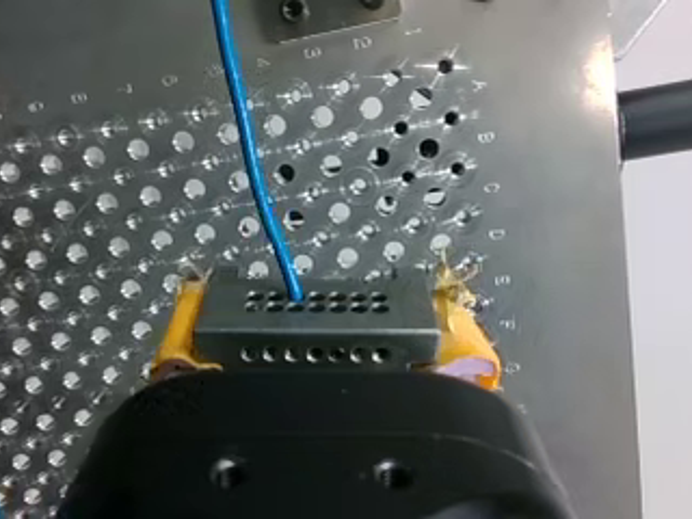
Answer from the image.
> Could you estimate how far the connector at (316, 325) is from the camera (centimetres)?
The connector at (316, 325) appears at a camera distance of 11.2cm.
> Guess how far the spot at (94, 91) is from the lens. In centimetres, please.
The distance between the lens and the spot at (94, 91) is 26.8cm.
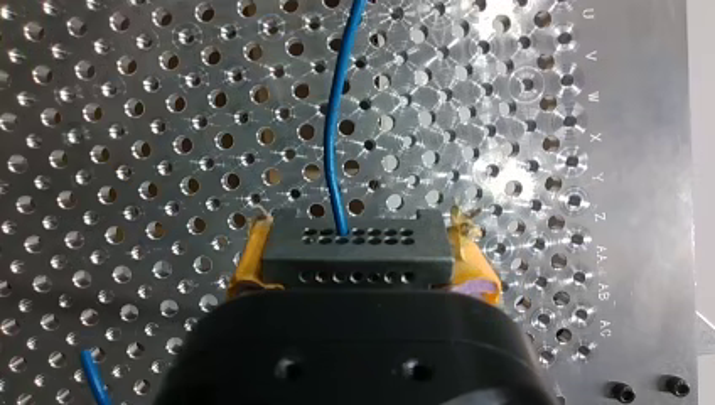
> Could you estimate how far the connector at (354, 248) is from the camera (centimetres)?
The connector at (354, 248) appears at a camera distance of 11.3cm.
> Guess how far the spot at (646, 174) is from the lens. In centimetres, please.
The distance between the lens and the spot at (646, 174) is 25.6cm.
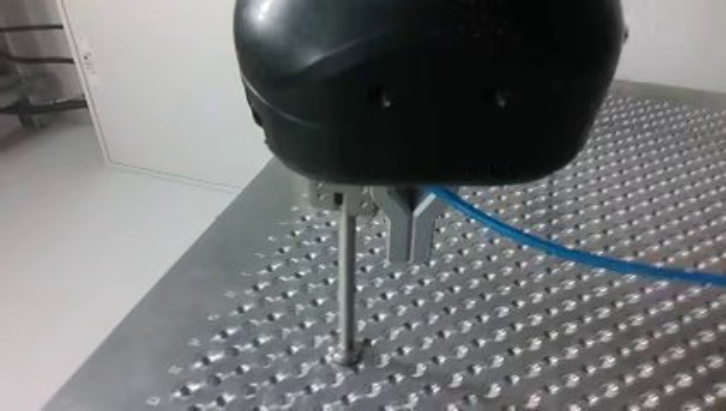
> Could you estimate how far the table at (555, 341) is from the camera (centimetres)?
The table at (555, 341) appears at a camera distance of 30.5cm.
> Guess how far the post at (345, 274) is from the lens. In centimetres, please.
The distance between the lens and the post at (345, 274) is 25.4cm.
